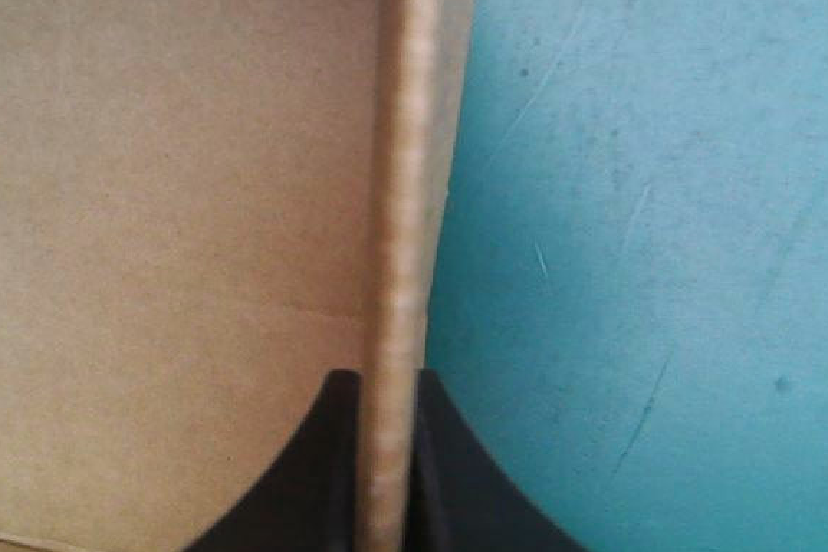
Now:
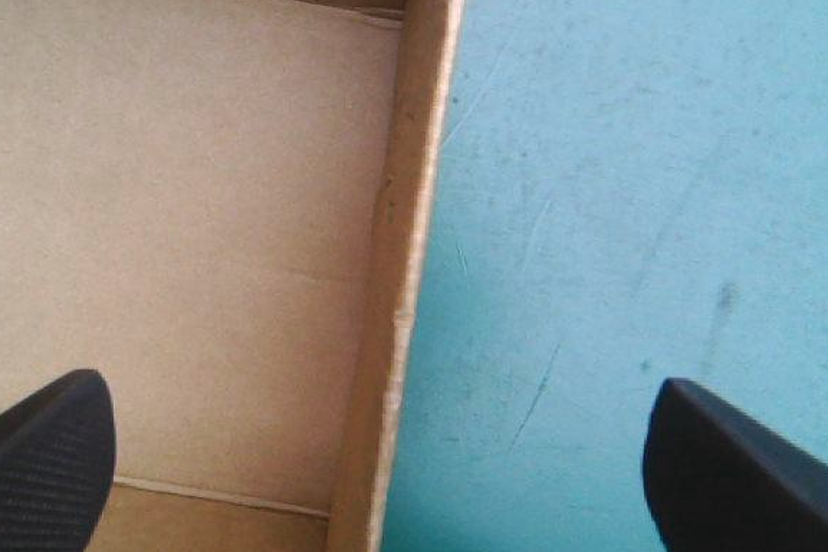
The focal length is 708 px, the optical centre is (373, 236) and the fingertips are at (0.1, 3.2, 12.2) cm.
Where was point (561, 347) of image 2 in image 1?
[670, 361]
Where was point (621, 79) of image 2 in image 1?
[739, 29]
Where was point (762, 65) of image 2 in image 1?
out of view
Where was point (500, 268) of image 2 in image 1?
[590, 269]
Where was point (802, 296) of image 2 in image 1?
out of view
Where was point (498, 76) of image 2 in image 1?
[577, 39]
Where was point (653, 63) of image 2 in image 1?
[782, 5]
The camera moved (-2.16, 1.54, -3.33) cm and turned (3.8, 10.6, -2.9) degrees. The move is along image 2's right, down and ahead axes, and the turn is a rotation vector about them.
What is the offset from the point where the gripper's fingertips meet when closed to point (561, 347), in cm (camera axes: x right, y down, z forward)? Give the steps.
Match in image 1: (670, 361)
Lens distortion: small
Without the rotation = (670, 361) rotated by (-3.8, -10.6, 2.9) degrees = (521, 413)
Parallax in y = 413 - 347 = 66 px
Pixels from centre = 413 - 236 = 177 px
Depth = (focal length * move down - pixels from centre * move ahead) / parallax = (708 * 1.54 - 177 * (-3.33)) / 66 = (1090.32 - (-589.41)) / 66 = 1679.73 / 66 = 25.5 cm
Right of the camera = (x - centre x) * depth / focal length = (561 - 373) * 25.5 / 708 = 6.8 cm
Down from the camera = (y - centre y) * depth / focal length = (347 - 236) * 25.5 / 708 = 4.0 cm
Offset = (right, down, depth) - fingertips = (6.8, 4.0, 25.5) - (0.1, 3.2, 12.2) = (6.7, 0.8, 13.3) cm
Would the fingertips close on that exact spot? no
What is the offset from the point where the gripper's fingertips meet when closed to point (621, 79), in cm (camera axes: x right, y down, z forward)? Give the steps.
Match in image 1: (739, 29)
Lens distortion: small
Without the rotation = (739, 29) rotated by (-3.8, -10.6, 2.9) degrees = (589, 106)
Parallax in x = 589 - 621 = -32 px
Pixels from centre = 589 - 373 = 216 px
Depth = (focal length * move right - pixels from centre * move ahead) / parallax = (708 * (-2.16) - 216 * (-3.33)) / (-32) = (-1529.28 - (-719.28)) / (-32) = -810 / (-32) = 25.3 cm
Right of the camera = (x - centre x) * depth / focal length = (621 - 373) * 25.3 / 708 = 8.9 cm
Down from the camera = (y - centre y) * depth / focal length = (79 - 236) * 25.3 / 708 = -5.6 cm
Offset = (right, down, depth) - fingertips = (8.9, -5.6, 25.3) - (0.1, 3.2, 12.2) = (8.8, -8.8, 13.1) cm
Would the fingertips close on that exact spot? no
